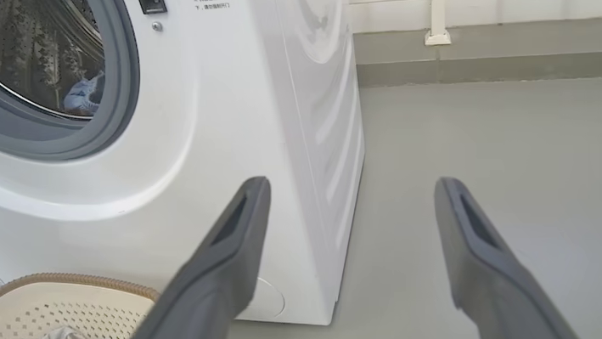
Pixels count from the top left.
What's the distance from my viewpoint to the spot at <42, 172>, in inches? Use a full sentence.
The camera is separated from the spot at <42, 172> by 20.3 in.
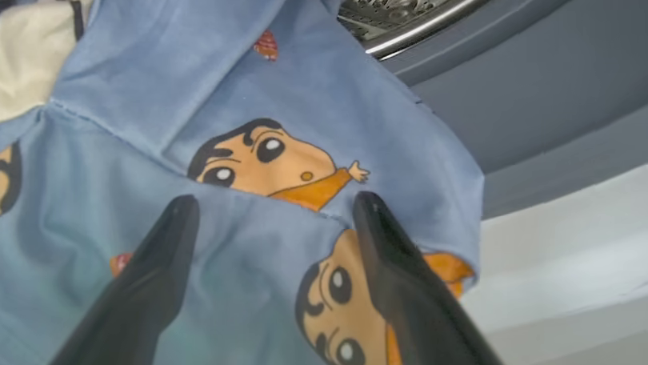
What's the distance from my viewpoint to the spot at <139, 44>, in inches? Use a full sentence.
The camera is separated from the spot at <139, 44> by 4.1 in.
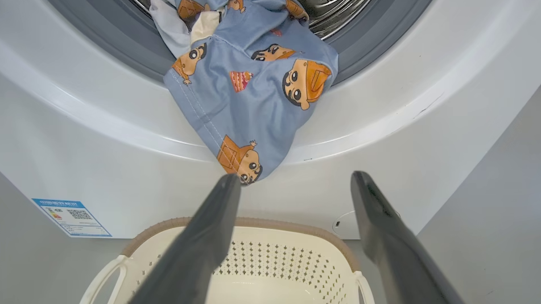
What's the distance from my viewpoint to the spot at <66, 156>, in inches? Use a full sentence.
The camera is separated from the spot at <66, 156> by 12.3 in.
